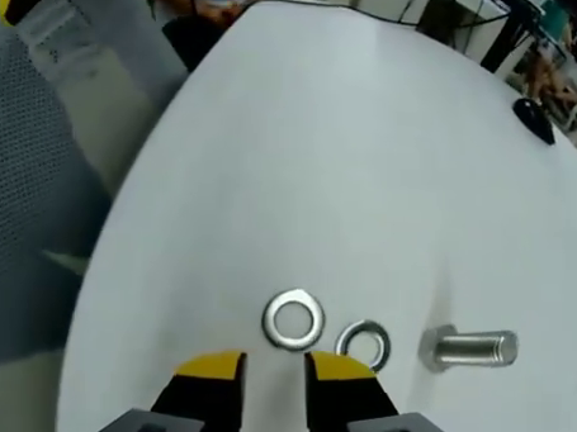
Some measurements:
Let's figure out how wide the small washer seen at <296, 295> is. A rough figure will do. Around 0.03 m
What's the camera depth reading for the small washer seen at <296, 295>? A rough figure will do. Around 0.15 m
